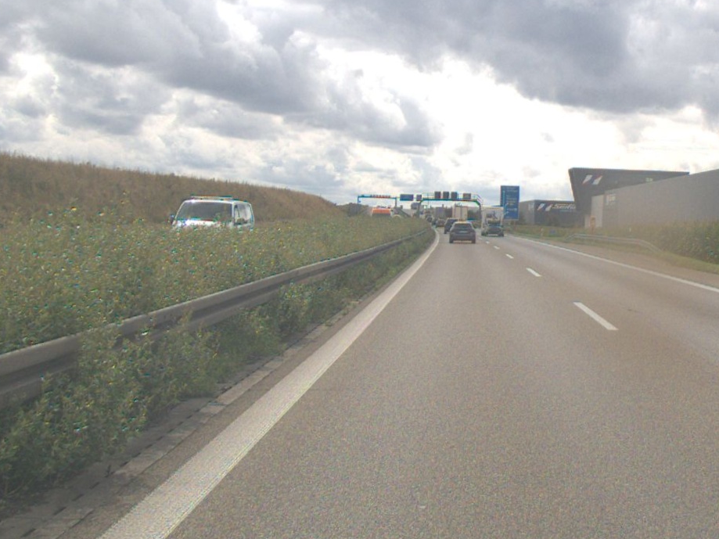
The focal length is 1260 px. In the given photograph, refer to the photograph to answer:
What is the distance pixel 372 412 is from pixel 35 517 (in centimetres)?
386

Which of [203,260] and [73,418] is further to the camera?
[203,260]

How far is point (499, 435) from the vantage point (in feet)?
30.4

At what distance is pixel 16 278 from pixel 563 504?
3300 millimetres

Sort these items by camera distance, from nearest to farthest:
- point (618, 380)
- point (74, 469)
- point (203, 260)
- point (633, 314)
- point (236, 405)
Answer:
point (74, 469), point (236, 405), point (618, 380), point (203, 260), point (633, 314)

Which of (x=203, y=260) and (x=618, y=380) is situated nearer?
(x=618, y=380)

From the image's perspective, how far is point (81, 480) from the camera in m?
7.78

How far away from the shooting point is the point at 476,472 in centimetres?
778

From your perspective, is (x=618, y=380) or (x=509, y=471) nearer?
(x=509, y=471)

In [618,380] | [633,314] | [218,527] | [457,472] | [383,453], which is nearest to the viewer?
[218,527]

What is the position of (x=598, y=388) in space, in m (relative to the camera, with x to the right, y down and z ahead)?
(2.25, 1.07, 11.83)

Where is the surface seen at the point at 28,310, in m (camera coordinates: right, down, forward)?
(-1.94, 0.22, 7.75)

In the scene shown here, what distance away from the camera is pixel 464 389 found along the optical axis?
467 inches

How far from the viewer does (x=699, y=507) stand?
6893 mm

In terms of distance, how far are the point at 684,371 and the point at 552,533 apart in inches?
281

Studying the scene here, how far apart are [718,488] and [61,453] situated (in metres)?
3.75

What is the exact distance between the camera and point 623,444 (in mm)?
8813

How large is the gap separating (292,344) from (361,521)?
9.66 meters

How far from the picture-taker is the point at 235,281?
46.5 feet

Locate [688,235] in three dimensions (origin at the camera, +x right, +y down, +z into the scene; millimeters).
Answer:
(18721, -1858, 70717)

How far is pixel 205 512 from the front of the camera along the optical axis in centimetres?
695

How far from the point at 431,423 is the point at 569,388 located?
2.49m

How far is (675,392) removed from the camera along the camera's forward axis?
1125 centimetres
